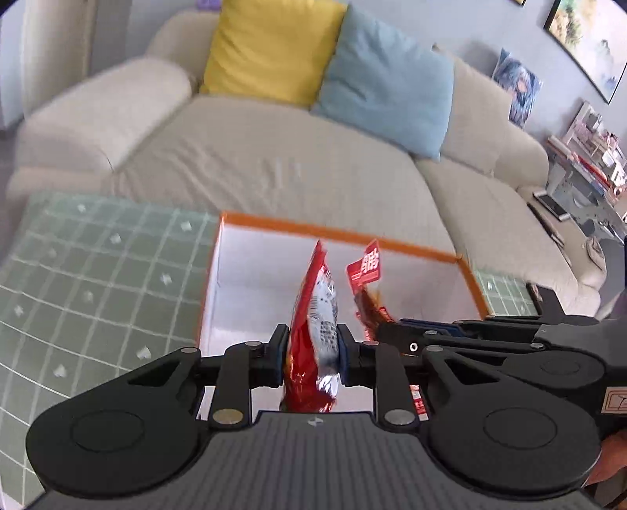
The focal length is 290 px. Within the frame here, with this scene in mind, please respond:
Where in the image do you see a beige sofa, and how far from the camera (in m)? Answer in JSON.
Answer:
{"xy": [274, 157], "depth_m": 0.566}

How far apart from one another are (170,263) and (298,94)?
715mm

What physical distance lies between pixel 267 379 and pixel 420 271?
0.978ft

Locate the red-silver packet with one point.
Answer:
[313,314]

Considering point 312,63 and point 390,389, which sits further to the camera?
point 312,63

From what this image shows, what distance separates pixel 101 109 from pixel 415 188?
0.765 metres

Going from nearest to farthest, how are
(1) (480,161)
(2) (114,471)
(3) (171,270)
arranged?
(2) (114,471) → (3) (171,270) → (1) (480,161)

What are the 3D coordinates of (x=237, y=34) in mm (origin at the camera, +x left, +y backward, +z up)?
(236, -667, 693)

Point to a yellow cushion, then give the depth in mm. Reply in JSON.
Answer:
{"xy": [270, 47], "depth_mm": 706}

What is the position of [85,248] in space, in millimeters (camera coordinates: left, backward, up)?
(309, -304, 18)

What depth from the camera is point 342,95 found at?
0.772 metres

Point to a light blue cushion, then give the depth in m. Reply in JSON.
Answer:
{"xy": [388, 82], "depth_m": 0.748}

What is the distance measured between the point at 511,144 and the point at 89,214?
1532 millimetres

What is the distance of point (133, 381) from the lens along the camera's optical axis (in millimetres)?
70

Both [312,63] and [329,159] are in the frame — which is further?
[312,63]

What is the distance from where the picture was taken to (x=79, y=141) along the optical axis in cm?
38.8

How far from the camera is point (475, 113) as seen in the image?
0.878 m

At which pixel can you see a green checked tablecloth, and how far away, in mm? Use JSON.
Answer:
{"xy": [98, 274], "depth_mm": 289}

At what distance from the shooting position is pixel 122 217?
0.359m

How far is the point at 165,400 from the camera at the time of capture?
6.1 cm

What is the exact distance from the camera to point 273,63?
738mm

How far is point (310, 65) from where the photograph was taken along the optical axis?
2.491 feet
